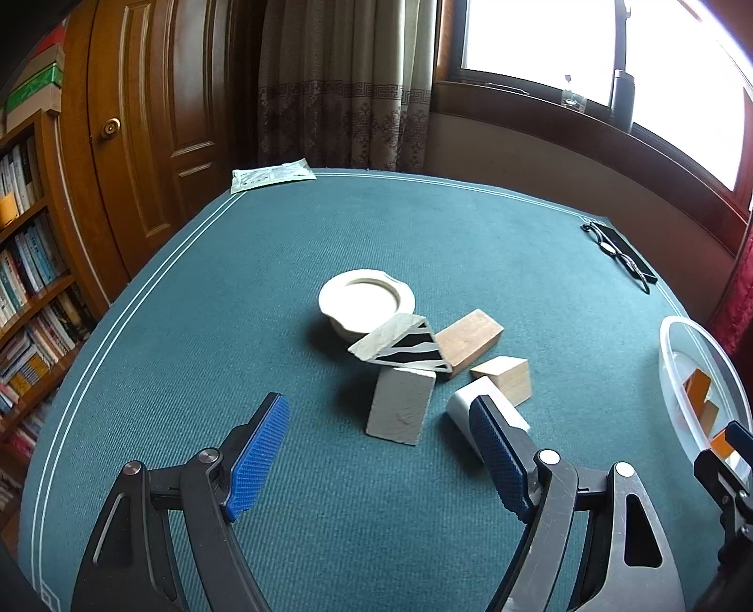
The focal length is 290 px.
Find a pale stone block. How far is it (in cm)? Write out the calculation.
Position in the image: (400, 411)
Edges: (372, 397), (427, 410)
Span in the image = sqrt((427 - 372)^2 + (410 - 397)^2) = 57 px
Actual span: about 3.0 cm
Distance from the camera = focal length * actual span / span in the image = 290 * 3.0 / 57 = 15.3 cm
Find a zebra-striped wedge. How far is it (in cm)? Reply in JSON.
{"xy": [405, 347], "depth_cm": 15.1}
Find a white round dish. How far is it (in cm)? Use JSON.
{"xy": [366, 301], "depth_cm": 20.2}
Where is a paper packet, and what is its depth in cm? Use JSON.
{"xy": [272, 175], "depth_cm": 43.2}
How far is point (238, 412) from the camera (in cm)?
15.4
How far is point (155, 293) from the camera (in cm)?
22.2
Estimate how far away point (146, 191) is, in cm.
68.9
